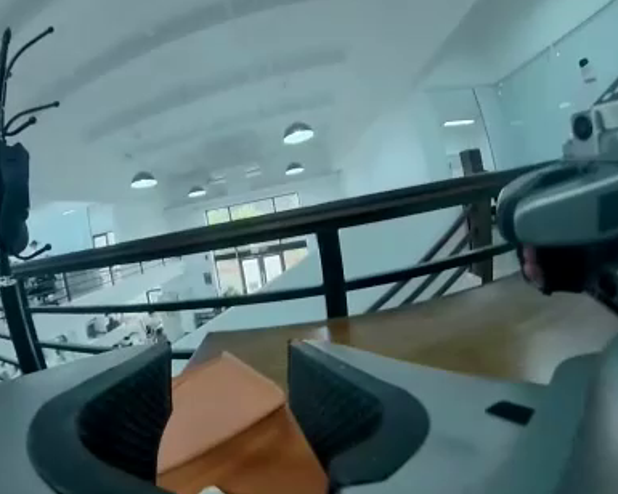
Which one is more in the foreground, point (427, 270) or point (81, 127)? Point (427, 270)
Which object has the greater depth, the black railing seen at (325, 254) or point (151, 105)? Point (151, 105)
What's the front-to-back distance from point (252, 18) to point (220, 148), relative to the camera? Report lengths in cm. About 317cm
Give an estimate of the distance between point (427, 270) and the black railing seen at (325, 254). Report lengths in cm. About 30cm
Distance from camera to point (265, 4): does it exceed 100cm? Reply YES or NO. YES
